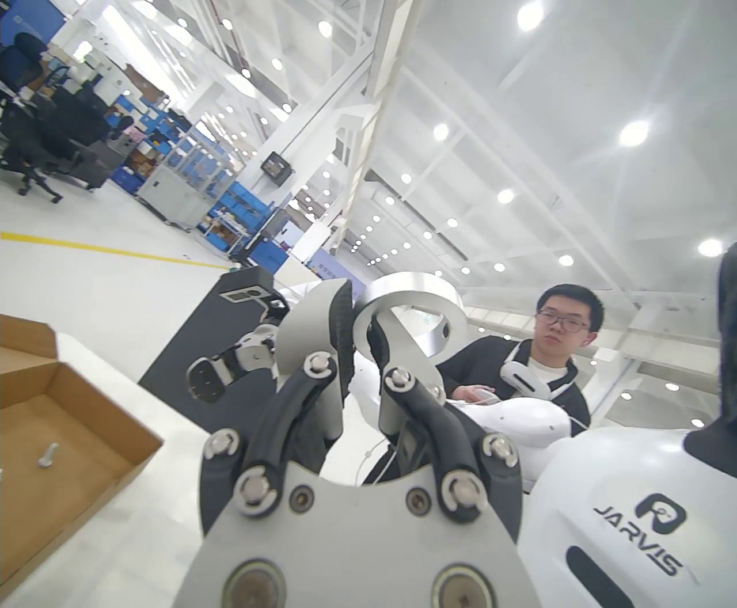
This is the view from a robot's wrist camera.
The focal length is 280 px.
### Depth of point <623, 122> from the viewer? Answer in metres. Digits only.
2.657

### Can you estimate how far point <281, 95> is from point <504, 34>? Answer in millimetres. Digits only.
4698

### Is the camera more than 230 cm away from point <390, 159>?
Yep

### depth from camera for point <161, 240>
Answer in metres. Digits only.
4.204

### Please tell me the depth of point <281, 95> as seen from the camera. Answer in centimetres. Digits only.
571.1

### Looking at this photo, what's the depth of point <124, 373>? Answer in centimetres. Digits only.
159.4

